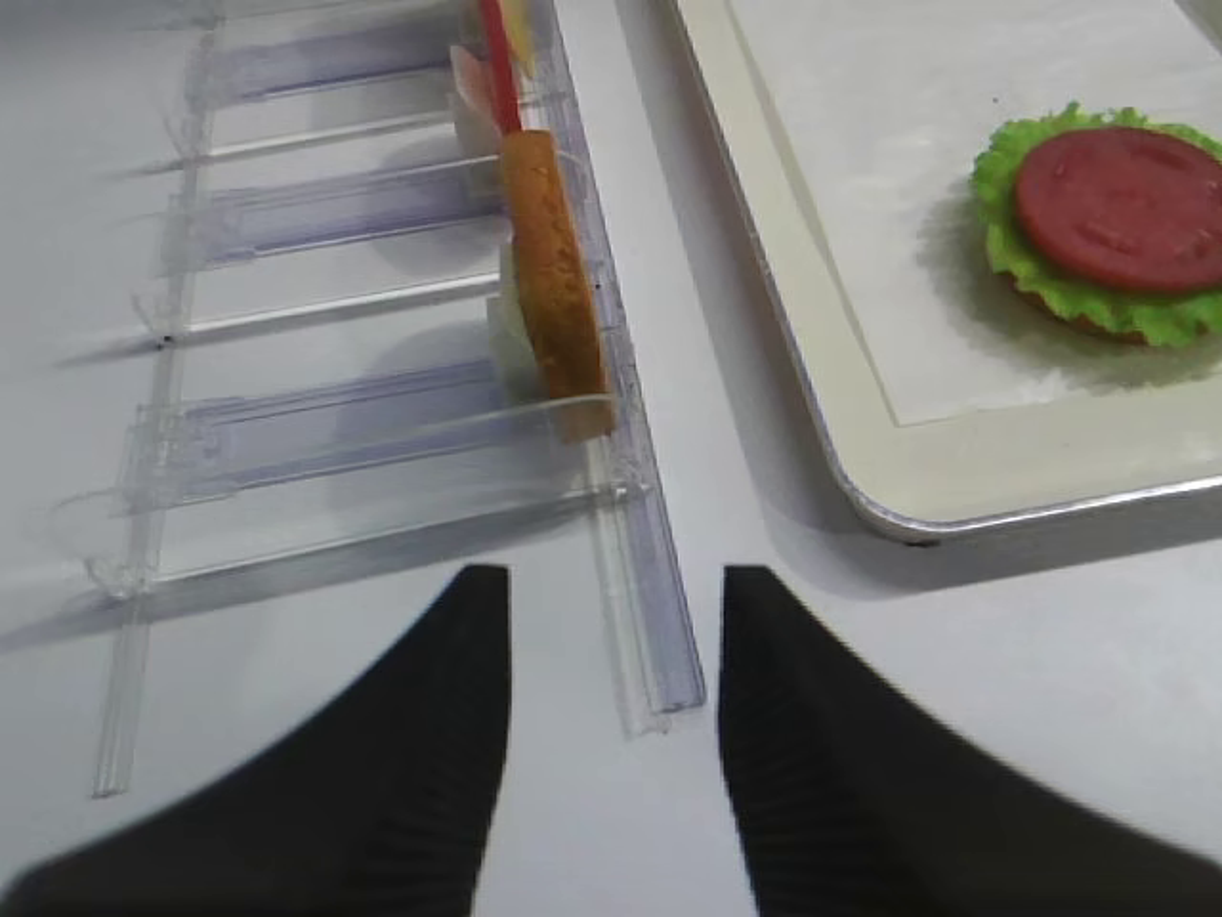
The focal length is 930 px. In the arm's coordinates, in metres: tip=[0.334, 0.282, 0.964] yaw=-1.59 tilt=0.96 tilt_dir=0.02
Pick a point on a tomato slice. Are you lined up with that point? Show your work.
Tomato slice: pixel (1117, 201)
Where the gripper would land if it went straight down: (646, 844)
Offset right in the picture ~ 0.175 m
Offset up in the picture ~ 0.202 m
Picture right, in the arm's axes = (cos(yaw), sin(yaw)) = (cos(-1.59), sin(-1.59)) = (-0.019, -1.000)
Picture up, in the arm's axes = (-sin(yaw), cos(yaw)) = (1.000, -0.019)
Move = offset right * picture right + offset up * picture up = 0.175 * (-0.019, -1.000) + 0.202 * (1.000, -0.019) = (0.199, -0.179) m
New position = tip + move = (0.334, 0.282) + (0.199, -0.179) = (0.533, 0.103) m
Length of the move = sqrt(0.199**2 + (-0.179)**2) = 0.268 m
Lined up (within 0.02 m)? 0.268 >= 0.02, so no
